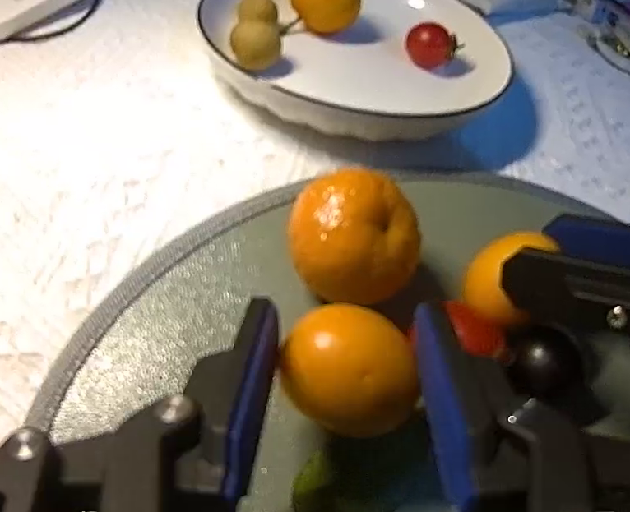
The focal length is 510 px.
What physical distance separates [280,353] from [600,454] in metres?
0.08

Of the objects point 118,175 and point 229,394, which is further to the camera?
point 118,175

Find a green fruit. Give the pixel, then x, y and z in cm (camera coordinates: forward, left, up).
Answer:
[326, 491], at (13.1, -0.3, -6.6)

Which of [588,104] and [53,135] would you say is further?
[588,104]

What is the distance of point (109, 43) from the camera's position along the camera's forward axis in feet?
0.84

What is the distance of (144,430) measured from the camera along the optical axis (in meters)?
0.08

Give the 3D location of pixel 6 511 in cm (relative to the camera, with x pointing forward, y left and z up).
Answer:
(5.8, 4.6, -4.0)

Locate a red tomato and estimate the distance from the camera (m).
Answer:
(474, 328), 0.148 m

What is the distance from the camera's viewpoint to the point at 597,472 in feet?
0.22

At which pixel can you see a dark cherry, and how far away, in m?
(544, 363), 0.144 m

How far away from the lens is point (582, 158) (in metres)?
0.25

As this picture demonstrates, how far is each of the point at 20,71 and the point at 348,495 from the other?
0.26m

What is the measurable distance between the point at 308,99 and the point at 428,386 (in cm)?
13.4

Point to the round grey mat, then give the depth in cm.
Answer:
(150,318), 15.9 cm

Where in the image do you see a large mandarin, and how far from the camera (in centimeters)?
(354, 233), 14.7 centimeters

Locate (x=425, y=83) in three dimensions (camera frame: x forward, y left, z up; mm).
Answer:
(264, -62, 96)

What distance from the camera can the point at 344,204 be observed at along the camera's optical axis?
0.15 meters

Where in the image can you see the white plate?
(454,96)

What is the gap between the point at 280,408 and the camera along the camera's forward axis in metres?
0.15

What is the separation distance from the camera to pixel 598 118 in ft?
0.93

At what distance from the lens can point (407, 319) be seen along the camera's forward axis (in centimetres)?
17.3

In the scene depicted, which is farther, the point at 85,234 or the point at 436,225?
the point at 436,225

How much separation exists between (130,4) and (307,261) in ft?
0.81
